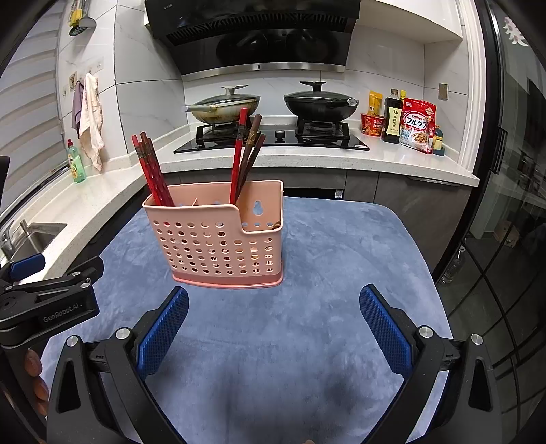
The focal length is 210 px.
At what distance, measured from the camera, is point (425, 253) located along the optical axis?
0.85 metres

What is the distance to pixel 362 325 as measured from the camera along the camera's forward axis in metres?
0.26

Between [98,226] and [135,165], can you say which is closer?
[98,226]

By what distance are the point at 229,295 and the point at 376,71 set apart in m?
1.29

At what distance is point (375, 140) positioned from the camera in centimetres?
84.5

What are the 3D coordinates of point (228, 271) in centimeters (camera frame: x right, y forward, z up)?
(-6.6, 30.0, -6.1)

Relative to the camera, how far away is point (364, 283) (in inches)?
12.31

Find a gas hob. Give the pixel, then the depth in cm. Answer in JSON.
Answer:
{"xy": [273, 137], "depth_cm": 80.8}

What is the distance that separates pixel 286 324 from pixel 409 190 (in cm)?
69.0

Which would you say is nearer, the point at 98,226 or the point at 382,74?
the point at 98,226

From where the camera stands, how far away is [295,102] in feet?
2.40

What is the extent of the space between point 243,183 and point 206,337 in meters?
0.21

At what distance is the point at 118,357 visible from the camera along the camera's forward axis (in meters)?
0.05

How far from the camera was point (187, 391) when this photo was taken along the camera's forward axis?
0.599ft

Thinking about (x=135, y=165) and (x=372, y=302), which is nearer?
(x=372, y=302)

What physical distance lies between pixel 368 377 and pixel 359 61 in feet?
4.31

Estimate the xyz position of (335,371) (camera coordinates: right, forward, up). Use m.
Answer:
(0.074, 0.208, -0.172)

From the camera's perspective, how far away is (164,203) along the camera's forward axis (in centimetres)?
28.0

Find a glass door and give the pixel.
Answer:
(505,239)
